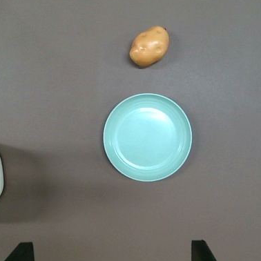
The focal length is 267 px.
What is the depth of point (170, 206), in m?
0.634
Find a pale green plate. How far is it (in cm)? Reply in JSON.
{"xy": [148, 137], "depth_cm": 60.9}
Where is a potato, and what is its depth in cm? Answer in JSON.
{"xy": [150, 46], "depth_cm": 54.6}
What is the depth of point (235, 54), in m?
0.593
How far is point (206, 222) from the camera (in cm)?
63.6
